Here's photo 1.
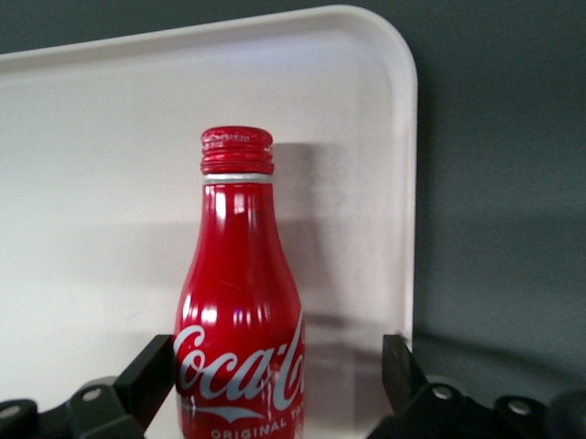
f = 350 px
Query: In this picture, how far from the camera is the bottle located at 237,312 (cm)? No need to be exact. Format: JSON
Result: {"value_cm": 13}
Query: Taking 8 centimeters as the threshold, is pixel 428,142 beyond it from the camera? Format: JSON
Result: {"value": true}
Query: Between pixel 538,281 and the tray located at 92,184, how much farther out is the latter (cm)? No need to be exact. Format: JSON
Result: {"value_cm": 6}
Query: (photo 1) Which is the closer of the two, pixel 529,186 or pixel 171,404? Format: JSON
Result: {"value": "pixel 529,186"}
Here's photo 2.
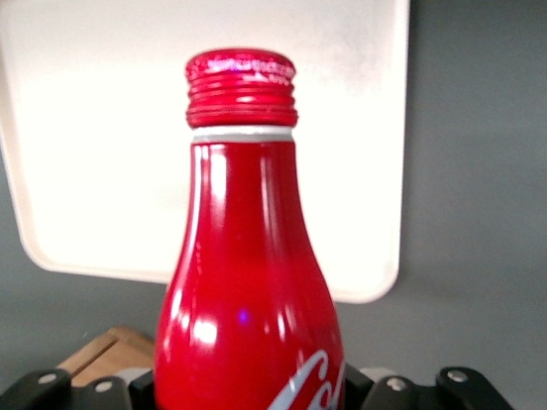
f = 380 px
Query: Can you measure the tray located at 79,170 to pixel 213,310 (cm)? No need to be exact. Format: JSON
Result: {"value_cm": 34}
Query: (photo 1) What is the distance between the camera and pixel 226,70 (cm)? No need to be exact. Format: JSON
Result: {"value_cm": 18}
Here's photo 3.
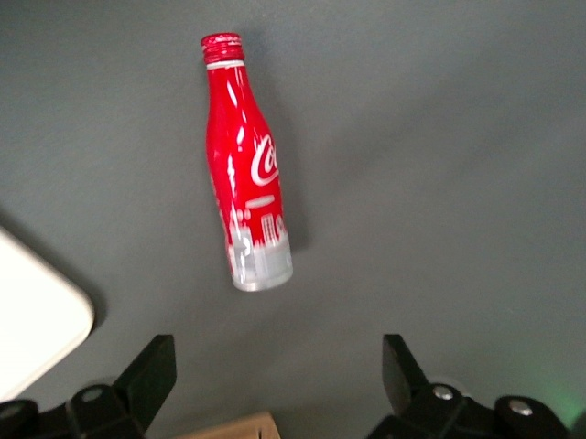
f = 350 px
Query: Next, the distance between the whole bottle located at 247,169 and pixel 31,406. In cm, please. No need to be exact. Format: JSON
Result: {"value_cm": 17}
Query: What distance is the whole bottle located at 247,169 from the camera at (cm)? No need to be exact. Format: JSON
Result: {"value_cm": 24}
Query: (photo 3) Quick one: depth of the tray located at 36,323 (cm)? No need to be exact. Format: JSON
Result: {"value_cm": 31}
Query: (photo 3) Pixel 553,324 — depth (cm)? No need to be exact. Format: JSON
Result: {"value_cm": 39}
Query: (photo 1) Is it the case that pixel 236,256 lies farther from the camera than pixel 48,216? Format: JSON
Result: {"value": false}
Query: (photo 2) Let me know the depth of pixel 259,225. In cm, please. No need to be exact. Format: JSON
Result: {"value_cm": 9}
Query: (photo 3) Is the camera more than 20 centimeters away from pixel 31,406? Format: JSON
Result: {"value": false}
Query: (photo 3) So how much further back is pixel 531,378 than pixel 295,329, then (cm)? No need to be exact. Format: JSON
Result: {"value_cm": 6}
